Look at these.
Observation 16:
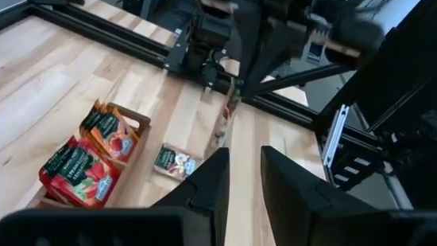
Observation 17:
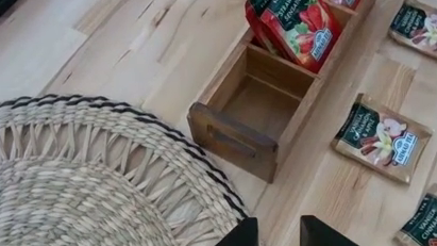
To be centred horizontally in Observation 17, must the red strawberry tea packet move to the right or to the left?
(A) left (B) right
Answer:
(A)
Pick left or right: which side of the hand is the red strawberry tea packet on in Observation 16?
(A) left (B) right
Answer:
(A)
